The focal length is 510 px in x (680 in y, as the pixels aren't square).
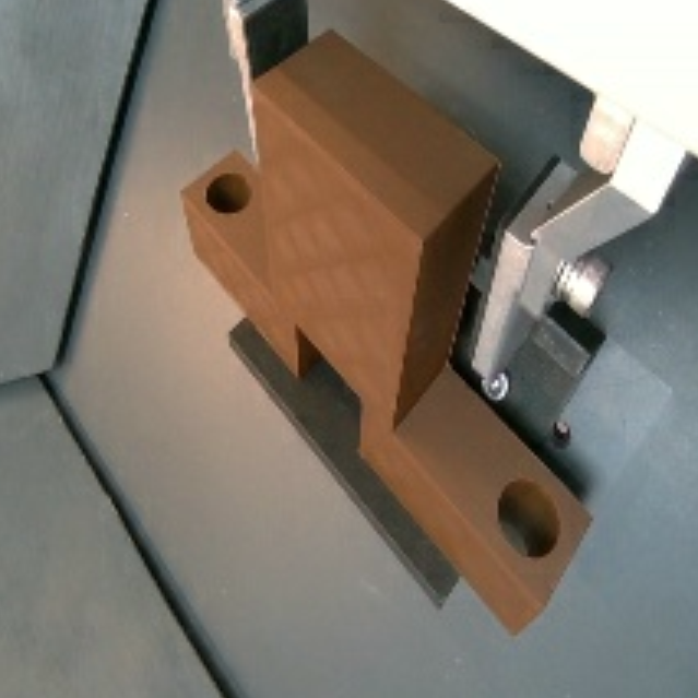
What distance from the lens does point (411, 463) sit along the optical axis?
167mm

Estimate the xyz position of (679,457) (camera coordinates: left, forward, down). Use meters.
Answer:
(-0.110, 0.169, 0.027)

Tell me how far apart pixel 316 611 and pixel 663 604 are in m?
0.151

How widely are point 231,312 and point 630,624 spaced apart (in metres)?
0.205

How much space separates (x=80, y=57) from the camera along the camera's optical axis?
28.6 centimetres

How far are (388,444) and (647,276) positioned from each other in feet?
0.319

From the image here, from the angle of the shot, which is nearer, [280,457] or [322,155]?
[322,155]

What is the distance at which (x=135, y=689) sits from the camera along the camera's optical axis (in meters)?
0.286

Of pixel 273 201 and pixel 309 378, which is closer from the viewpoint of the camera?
pixel 273 201

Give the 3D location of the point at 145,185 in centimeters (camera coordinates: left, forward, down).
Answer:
(12.0, 30.0, -7.3)

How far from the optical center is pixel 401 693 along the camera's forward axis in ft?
0.760

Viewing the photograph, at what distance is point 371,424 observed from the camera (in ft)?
0.573

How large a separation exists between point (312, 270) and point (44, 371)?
0.307 m

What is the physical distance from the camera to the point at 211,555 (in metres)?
0.292

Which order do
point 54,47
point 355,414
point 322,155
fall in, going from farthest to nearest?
point 54,47 → point 355,414 → point 322,155

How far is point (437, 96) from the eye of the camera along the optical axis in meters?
0.204

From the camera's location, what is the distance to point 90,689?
28.7 cm

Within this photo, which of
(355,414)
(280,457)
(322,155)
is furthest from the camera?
(280,457)

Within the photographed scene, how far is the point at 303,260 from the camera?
0.156m

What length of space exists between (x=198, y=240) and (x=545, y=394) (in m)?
0.149

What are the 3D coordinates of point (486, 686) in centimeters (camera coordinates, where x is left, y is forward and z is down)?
(-5.7, 21.0, 10.4)

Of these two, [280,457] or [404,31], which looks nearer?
[404,31]
